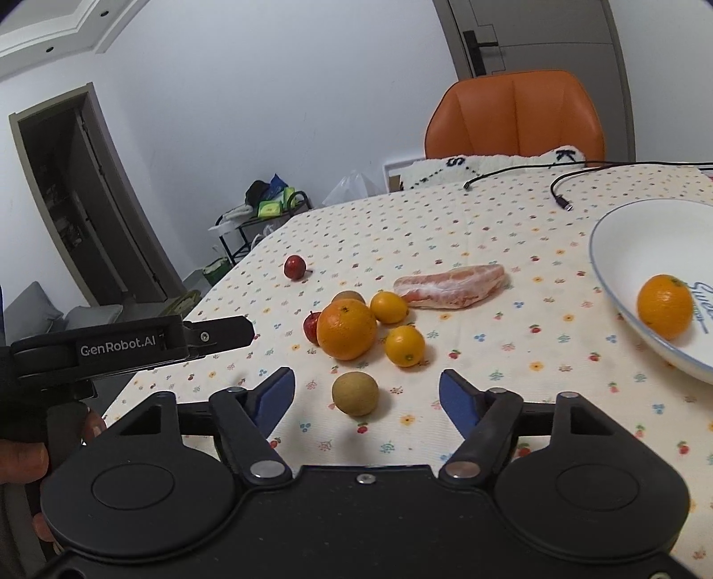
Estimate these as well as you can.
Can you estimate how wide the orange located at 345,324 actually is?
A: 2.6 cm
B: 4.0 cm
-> B
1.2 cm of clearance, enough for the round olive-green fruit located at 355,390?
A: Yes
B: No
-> B
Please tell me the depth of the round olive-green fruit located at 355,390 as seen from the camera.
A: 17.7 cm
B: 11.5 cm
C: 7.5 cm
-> A
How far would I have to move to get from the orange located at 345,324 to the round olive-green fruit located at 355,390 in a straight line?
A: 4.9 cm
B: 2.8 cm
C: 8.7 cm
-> A
